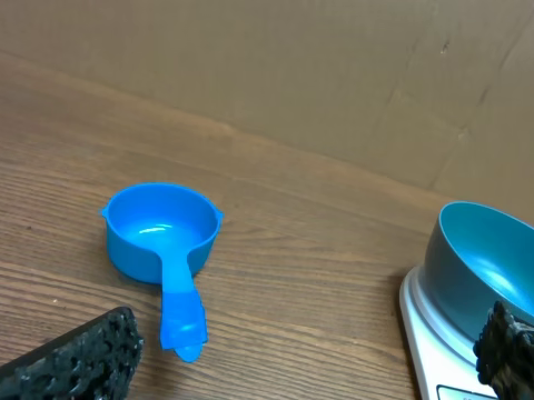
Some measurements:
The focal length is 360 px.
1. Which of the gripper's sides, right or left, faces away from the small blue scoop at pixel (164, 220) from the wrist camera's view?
right
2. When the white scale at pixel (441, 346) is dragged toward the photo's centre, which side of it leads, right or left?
left
